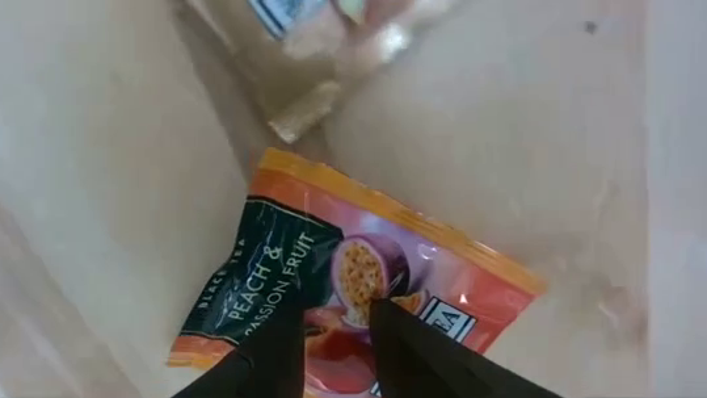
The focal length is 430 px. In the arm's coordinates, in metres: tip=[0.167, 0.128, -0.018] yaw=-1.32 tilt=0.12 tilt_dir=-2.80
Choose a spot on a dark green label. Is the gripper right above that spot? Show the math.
Dark green label: pixel (277, 268)
Where the gripper would land: (339, 312)
Gap right in the image: about -0.016 m
Gap up in the image: about 0.017 m
Image right, in the arm's axes = (cos(yaw), sin(yaw)) = (cos(-1.32), sin(-1.32)) = (0.248, -0.969)
Image up, in the arm's axes = (-sin(yaw), cos(yaw)) = (0.969, 0.248)
Move = gap right * image right + gap up * image up = -0.016 * (0.248, -0.969) + 0.017 * (0.969, 0.248) = (0.013, 0.020) m
New position = tip + move = (0.167, 0.128) + (0.013, 0.020) = (0.180, 0.148) m
Length of the move = sqrt(0.013^2 + 0.020^2) = 0.024 m
Lined up (within 0.02 m)? 0.024 >= 0.02, so no
